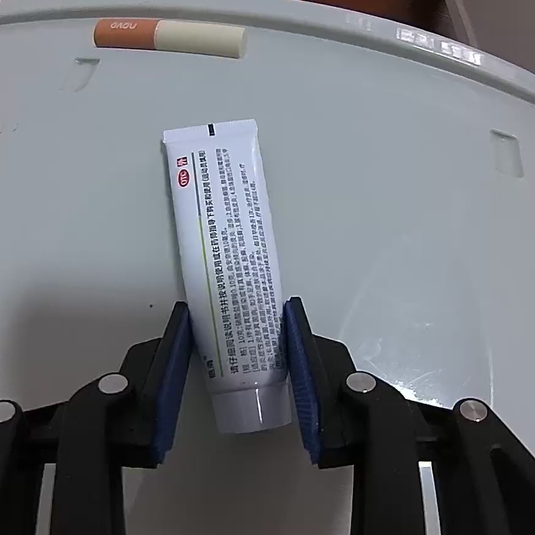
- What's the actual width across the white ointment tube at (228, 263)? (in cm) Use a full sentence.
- Edge to edge, the white ointment tube at (228, 263) spans 3.1 centimetres.
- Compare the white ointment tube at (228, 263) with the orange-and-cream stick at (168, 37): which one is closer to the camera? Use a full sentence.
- Of the two, the white ointment tube at (228, 263) and the orange-and-cream stick at (168, 37), the one nearest the camera is the white ointment tube.
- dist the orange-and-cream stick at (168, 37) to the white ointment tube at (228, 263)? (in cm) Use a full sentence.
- The orange-and-cream stick at (168, 37) and the white ointment tube at (228, 263) sit about 12.4 centimetres from each other.
